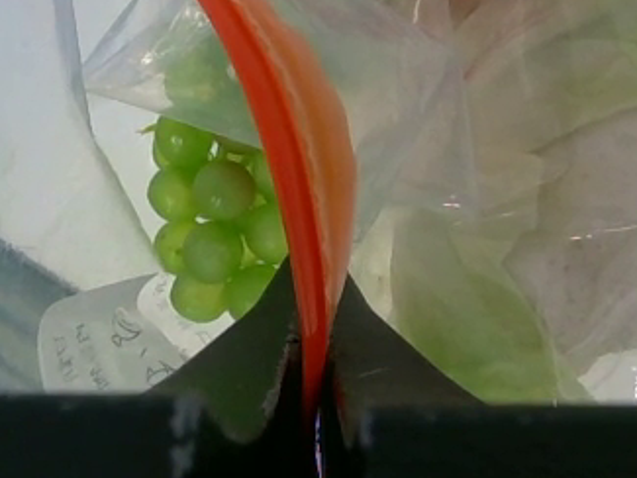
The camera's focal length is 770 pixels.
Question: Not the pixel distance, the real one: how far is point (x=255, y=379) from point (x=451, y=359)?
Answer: 0.105 m

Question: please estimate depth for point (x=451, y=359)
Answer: 0.186 m

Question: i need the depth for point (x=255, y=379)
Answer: 0.090 m

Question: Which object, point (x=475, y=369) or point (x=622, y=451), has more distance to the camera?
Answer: point (x=475, y=369)

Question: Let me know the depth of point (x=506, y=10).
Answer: 0.193 m

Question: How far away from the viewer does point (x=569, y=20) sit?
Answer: 0.186 m

